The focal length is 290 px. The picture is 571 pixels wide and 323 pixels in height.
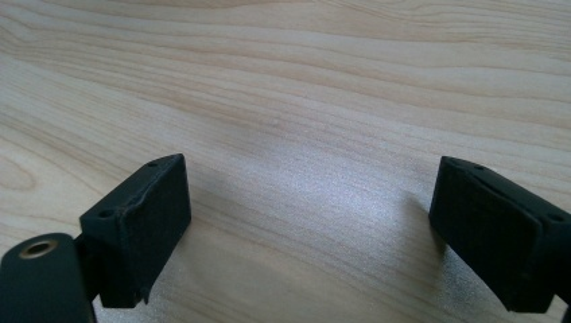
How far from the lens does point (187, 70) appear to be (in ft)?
0.429

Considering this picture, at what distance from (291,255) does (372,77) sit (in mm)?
84

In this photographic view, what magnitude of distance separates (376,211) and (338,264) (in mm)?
23

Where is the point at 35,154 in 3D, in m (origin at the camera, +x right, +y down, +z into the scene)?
(-0.096, -0.003, 0.112)

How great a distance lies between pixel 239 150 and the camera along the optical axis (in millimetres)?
113

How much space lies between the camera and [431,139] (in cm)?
11.6

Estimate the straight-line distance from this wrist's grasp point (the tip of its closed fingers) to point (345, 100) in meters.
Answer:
0.038

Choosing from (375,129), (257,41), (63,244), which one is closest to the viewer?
(63,244)

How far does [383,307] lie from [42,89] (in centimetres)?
16.0

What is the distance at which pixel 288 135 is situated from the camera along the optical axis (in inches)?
4.57

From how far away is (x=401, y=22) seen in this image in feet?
0.476

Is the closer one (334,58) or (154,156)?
(154,156)

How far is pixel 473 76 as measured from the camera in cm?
13.0

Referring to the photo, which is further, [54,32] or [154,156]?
[54,32]

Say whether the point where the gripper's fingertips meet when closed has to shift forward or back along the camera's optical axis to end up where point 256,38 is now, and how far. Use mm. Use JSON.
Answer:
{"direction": "forward", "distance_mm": 27}

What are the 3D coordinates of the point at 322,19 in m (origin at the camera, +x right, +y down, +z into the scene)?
(0.019, -0.071, 0.146)

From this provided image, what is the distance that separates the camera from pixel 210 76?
129 millimetres

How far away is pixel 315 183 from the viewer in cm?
10.7

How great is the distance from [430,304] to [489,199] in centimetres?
4.1

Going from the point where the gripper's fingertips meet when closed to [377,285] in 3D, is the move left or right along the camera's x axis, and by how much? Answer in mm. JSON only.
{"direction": "right", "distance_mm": 20}

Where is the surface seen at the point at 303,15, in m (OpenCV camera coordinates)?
(0.009, -0.073, 0.147)

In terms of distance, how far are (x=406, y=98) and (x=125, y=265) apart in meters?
0.117

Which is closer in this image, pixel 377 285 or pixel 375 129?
pixel 377 285

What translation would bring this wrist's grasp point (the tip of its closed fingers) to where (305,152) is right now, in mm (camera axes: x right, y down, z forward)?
(-1, -10, 0)

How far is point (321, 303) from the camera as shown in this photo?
3.54 inches

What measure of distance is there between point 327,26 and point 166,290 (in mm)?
133

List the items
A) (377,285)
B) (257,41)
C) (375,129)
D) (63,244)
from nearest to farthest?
(63,244), (377,285), (375,129), (257,41)
